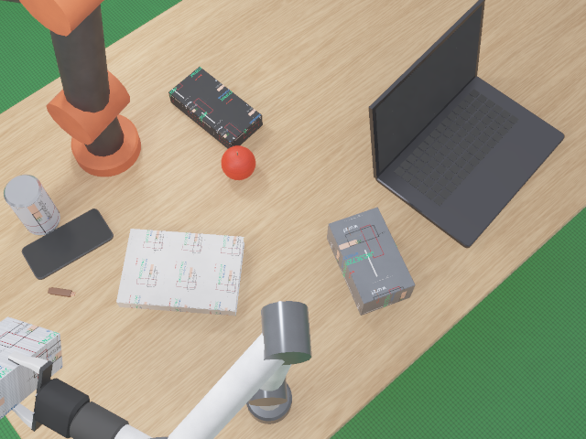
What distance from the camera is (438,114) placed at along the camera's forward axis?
1468 millimetres

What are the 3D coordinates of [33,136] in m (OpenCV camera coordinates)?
(-0.518, -0.165, 1.459)

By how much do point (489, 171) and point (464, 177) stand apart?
2.04 inches

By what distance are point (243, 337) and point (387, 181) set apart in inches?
16.02

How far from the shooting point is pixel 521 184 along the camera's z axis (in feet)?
4.60

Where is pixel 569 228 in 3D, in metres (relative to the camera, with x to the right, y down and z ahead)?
(0.832, 0.026, 2.197)

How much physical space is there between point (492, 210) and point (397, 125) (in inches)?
9.49

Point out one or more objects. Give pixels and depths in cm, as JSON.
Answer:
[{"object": "can", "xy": [32, 204], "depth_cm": 126.2}, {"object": "book", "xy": [181, 272], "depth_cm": 130.4}]

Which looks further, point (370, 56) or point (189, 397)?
point (370, 56)

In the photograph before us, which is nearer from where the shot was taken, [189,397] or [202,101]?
[189,397]

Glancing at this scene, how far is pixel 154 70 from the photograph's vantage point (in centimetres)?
153.1

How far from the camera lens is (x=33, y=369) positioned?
3.119 ft

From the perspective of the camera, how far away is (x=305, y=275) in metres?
1.33

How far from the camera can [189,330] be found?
50.55 inches

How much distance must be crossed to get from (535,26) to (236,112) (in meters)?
0.69

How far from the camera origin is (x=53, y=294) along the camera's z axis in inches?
51.44

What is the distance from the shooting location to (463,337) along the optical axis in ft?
6.71

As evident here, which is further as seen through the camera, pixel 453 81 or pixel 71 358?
pixel 453 81
